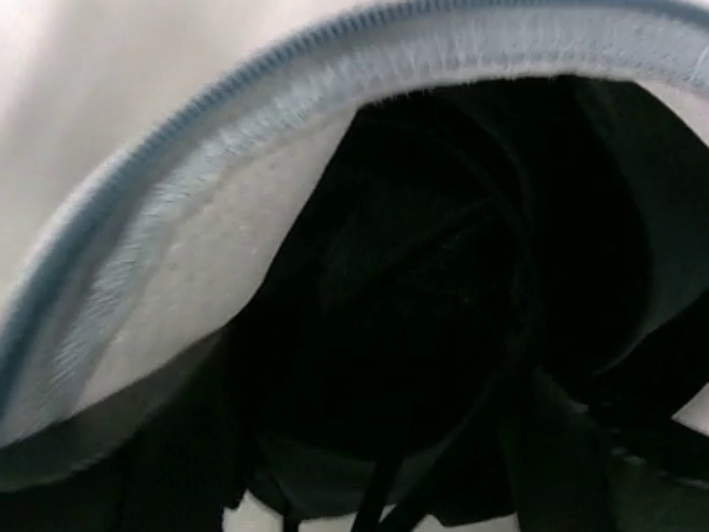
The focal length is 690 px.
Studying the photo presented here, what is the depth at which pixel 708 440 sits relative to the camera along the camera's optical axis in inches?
3.25

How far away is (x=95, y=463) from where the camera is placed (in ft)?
0.249

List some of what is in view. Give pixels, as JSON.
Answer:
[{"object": "black fabric bra", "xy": [467, 253]}]

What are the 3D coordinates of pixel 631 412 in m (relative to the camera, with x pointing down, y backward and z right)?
(0.020, -0.093, 0.038)

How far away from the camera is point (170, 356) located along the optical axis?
0.429ft

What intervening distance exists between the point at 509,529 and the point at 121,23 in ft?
0.621

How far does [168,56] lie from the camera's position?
8.11 inches

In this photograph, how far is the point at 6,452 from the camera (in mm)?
82

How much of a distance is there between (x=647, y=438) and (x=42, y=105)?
0.203 metres

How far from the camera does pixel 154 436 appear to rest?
0.291ft

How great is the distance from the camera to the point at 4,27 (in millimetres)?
217

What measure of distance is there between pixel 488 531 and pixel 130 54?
0.177m

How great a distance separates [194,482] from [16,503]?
0.052m

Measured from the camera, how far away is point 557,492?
0.314 feet

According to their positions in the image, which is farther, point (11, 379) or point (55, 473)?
point (11, 379)

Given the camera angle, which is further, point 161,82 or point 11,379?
point 161,82

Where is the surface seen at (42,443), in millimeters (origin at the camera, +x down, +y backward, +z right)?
(22, -85, -38)
